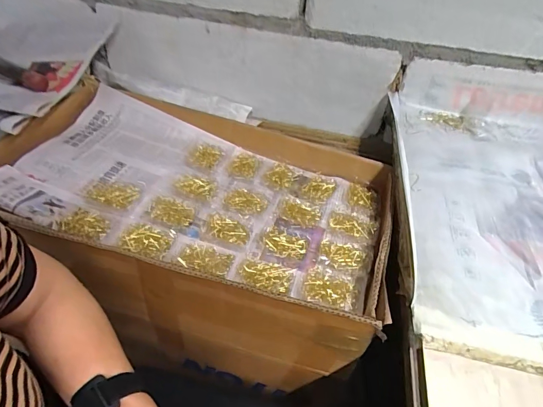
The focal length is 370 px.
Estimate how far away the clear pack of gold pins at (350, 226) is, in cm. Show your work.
Endpoints: (328, 219), (377, 233)
Real span ≈ 7.7 cm
Span in pixels = √((377 - 328)² + (233 - 219)²) = 51 px
Distance = focal length × real span / span in pixels = 370 × 7.7 / 51 = 55.9 cm
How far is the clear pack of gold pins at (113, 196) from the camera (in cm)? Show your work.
Endpoints: (85, 191), (139, 198)
Real span ≈ 8.0 cm
Span in pixels = √((139 - 85)² + (198 - 191)²) = 54 px
Distance = focal length × real span / span in pixels = 370 × 8.0 / 54 = 54.8 cm
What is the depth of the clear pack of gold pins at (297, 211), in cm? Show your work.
Endpoints: (279, 205), (321, 219)
Real span ≈ 6.9 cm
Span in pixels = √((321 - 279)² + (219 - 205)²) = 44 px
Distance = focal length × real span / span in pixels = 370 × 6.9 / 44 = 58.0 cm
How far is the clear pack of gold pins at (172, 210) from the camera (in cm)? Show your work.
Endpoints: (151, 204), (193, 221)
Real span ≈ 6.6 cm
Span in pixels = √((193 - 151)² + (221 - 204)²) = 45 px
Distance = focal length × real span / span in pixels = 370 × 6.6 / 45 = 54.3 cm
